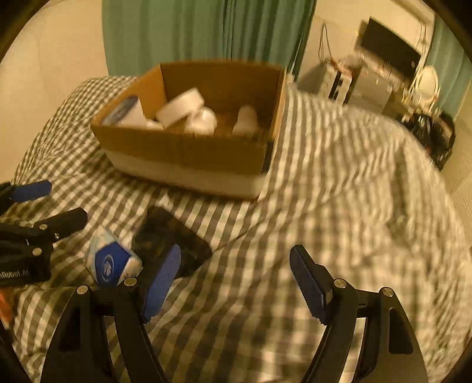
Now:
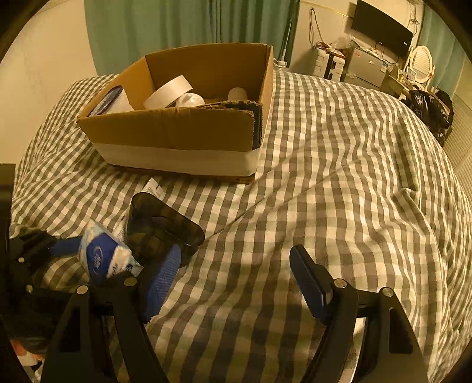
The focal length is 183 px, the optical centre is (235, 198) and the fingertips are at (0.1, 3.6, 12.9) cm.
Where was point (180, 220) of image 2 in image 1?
[186, 233]
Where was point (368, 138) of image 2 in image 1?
[368, 166]
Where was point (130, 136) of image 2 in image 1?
[145, 150]
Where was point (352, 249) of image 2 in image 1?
[344, 271]
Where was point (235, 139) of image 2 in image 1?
[246, 165]
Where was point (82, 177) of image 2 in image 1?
[90, 179]
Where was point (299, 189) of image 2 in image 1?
[299, 213]
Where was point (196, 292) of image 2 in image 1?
[200, 302]
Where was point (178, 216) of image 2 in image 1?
[184, 230]
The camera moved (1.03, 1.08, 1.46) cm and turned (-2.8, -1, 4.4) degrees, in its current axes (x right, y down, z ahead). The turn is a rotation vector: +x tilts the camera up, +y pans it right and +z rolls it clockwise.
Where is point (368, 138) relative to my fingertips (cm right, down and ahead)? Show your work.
Match in image 1: (368, 166)
Lens distortion: too large to triangulate
Depth by eye: about 20.1 cm
Right of the camera: about 19.1 cm
Down from the camera: about -8.5 cm
Offset = (right, down, depth) - fingertips = (19.1, -8.5, 20.1) - (0.1, 3.6, 12.9) = (19.0, -12.1, 7.2) cm
If I closed now, would that point be between the fingertips? no
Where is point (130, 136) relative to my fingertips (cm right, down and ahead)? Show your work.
Match in image 1: (145, 150)
Lens distortion: too large to triangulate
Depth by eye: about 15.5 cm
Right of the camera: about -10.6 cm
Down from the camera: about -6.2 cm
Offset = (right, down, depth) - fingertips = (-10.6, -6.2, 15.5) - (0.1, 3.6, 12.9) = (-10.7, -9.8, 2.6) cm
If I closed now, would that point be between the fingertips? no
